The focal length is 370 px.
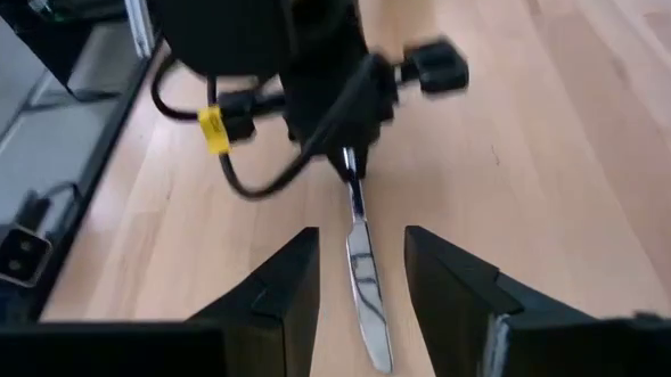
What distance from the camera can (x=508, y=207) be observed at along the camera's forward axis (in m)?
0.286

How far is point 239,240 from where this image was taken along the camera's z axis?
315 mm

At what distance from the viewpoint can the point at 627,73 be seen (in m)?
0.333

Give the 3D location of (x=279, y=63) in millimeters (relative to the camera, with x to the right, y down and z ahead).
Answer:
(-23, -51, 149)

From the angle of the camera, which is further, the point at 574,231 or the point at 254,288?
the point at 574,231

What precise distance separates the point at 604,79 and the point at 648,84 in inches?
1.26

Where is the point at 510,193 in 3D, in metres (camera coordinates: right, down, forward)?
(0.136, 0.003, 0.292)

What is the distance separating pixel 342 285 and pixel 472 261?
0.205 metres

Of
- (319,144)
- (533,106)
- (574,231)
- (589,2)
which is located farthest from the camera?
(589,2)

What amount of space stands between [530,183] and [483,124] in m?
0.070

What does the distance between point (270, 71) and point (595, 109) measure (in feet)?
0.982

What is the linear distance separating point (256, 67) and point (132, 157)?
314 millimetres

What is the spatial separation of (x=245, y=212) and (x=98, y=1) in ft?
1.816

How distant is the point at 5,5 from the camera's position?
57.2cm

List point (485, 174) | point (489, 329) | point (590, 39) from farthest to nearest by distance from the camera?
point (590, 39) → point (485, 174) → point (489, 329)

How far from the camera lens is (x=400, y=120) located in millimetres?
355

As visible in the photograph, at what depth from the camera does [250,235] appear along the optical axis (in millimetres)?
316

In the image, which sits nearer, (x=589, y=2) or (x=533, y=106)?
(x=533, y=106)

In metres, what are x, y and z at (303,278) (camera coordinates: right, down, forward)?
(-0.006, 0.018, 0.074)

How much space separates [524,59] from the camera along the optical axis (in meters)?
0.367

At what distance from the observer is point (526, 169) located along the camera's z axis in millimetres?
301

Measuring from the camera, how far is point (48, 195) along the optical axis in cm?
35.8

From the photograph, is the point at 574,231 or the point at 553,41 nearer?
the point at 574,231
